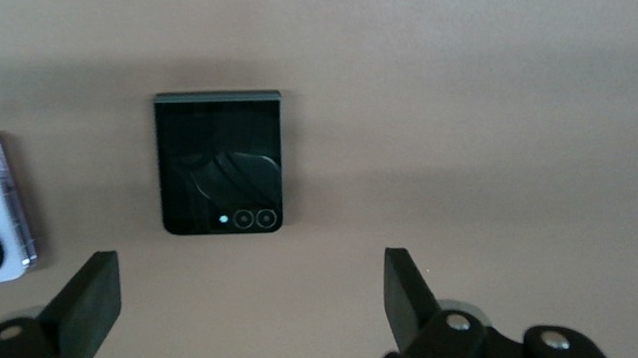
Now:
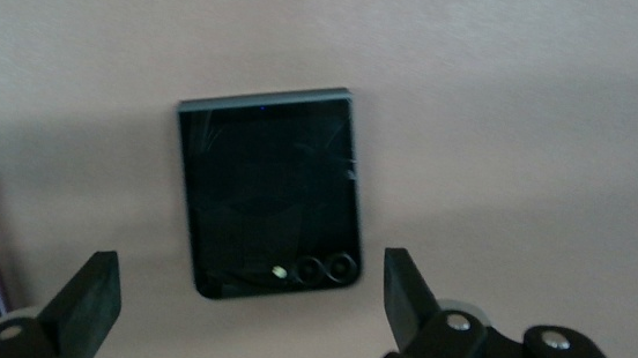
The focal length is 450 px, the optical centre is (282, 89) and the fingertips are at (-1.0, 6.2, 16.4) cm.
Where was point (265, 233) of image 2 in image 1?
[214, 192]
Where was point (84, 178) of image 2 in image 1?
[85, 144]
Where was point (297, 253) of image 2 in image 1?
[237, 207]
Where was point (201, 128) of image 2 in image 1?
[171, 115]
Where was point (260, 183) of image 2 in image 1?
[213, 156]
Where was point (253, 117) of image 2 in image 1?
[210, 109]
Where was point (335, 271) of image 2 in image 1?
[263, 221]
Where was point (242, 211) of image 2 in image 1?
[199, 176]
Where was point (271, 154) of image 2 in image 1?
[221, 136]
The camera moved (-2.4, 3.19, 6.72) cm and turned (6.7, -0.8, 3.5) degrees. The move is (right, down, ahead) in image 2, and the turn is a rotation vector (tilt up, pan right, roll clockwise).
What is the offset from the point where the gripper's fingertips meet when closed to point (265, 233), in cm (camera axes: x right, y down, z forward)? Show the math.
Same point in image 1: (214, 192)
Lens distortion: small
Corrected for the turn = (214, 192) rotated by (-6.7, 0.8, -3.5) degrees = (226, 253)
Shift in x = 226 − 265 = -39 px
Pixels from centre = 226 − 282 = -56 px
Depth = (focal length × move right − pixels from centre × move ahead) ÷ shift = (450 × (-2.4) − (-56) × 6.72) ÷ (-39) = (-1080 − (-376.32)) ÷ (-39) = -703.68 ÷ (-39) = 18.0 cm
Right of the camera = (x − centre x) × depth ÷ focal length = (265 − 282) × 18.0 ÷ 450 = -0.7 cm
Down from the camera = (y − centre y) × depth ÷ focal length = (233 − 89) × 18.0 ÷ 450 = 5.8 cm
Offset = (right, down, depth) − fingertips = (-0.7, 5.8, 18.0) − (-1.0, 6.2, 16.4) = (0.3, -0.4, 1.6) cm
Between the fingers? no
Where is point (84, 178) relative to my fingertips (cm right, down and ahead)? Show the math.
Same point in image 1: (85, 144)
Lens distortion: small
Corrected for the turn = (85, 144) rotated by (-6.7, 0.8, -3.5) degrees = (93, 210)
Shift in y = 210 − 178 = 32 px
Pixels from centre = 210 − 89 = 121 px
Depth = (focal length × move down − pixels from centre × move ahead) ÷ shift = (450 × 3.19 − 121 × 6.72) ÷ 32 = (1435.5 − 813.12) ÷ 32 = 622.38 ÷ 32 = 19.4 cm
Right of the camera = (x − centre x) × depth ÷ focal length = (84 − 282) × 19.4 ÷ 450 = -8.5 cm
Down from the camera = (y − centre y) × depth ÷ focal length = (178 − 89) × 19.4 ÷ 450 = 3.8 cm
Offset = (right, down, depth) − fingertips = (-8.5, 3.8, 19.4) − (-1.0, 6.2, 16.4) = (-7.5, -2.4, 3.0) cm
Between the fingers? no
